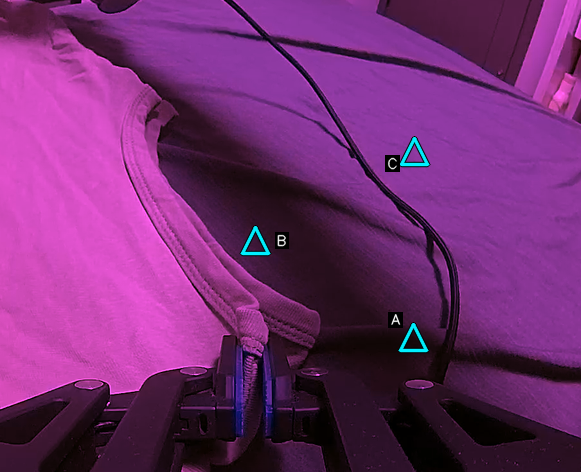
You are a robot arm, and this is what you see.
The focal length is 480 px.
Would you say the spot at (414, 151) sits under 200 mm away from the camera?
No.

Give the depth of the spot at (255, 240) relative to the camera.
~258 mm.

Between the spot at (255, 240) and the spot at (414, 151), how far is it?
~192 mm.

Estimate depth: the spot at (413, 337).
~227 mm.

